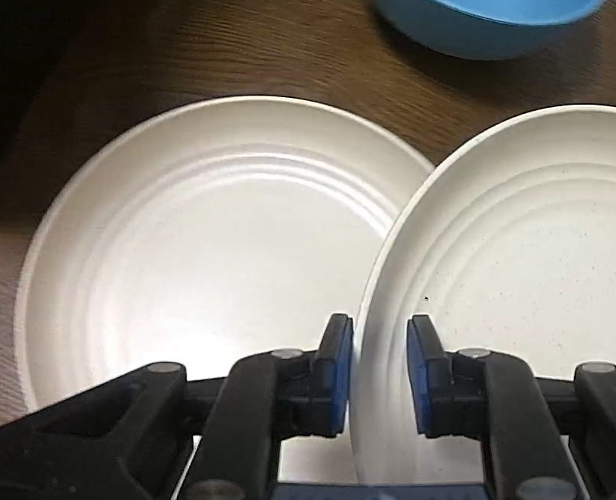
<question>Let me know the depth of pixel <181, 326>.</question>
<answer>approximately 245 mm</answer>
<question>How far is pixel <8, 443> from where the picture was taken?</question>
<answer>approximately 69 mm</answer>
<question>I want to know how far pixel <185, 33> is from the camera.</question>
<answer>approximately 302 mm</answer>
<question>How far away does pixel <460, 344> sit from the point where this was shot?</question>
<answer>approximately 170 mm</answer>
<question>If I'm looking through this camera, how far away is pixel <219, 427>?</question>
<answer>approximately 80 mm</answer>
<question>From the camera, how far is pixel <221, 359>?</question>
<answer>approximately 242 mm</answer>
